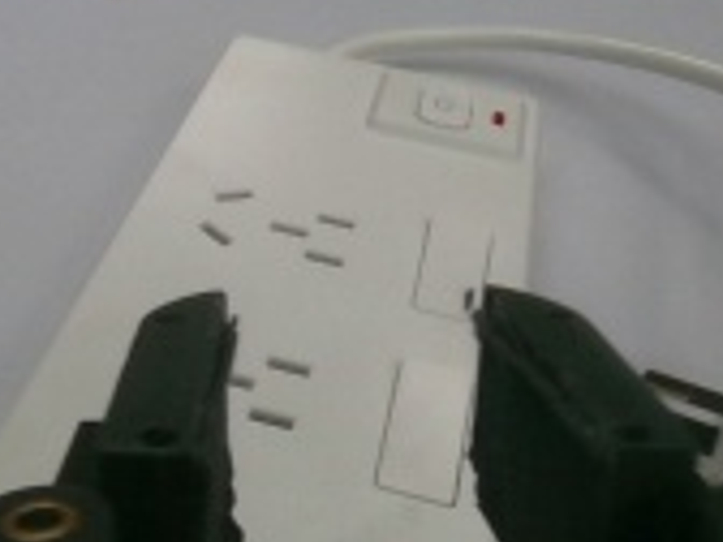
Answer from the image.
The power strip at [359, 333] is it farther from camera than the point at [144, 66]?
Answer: No.
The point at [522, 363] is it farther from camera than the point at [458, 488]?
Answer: No.
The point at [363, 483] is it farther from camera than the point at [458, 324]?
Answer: No.
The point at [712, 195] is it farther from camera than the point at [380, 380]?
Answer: Yes.
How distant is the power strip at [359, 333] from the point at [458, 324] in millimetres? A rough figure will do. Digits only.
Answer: 20
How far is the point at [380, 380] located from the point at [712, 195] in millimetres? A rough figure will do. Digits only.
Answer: 148
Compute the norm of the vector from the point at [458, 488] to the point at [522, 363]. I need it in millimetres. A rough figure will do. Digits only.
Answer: 73
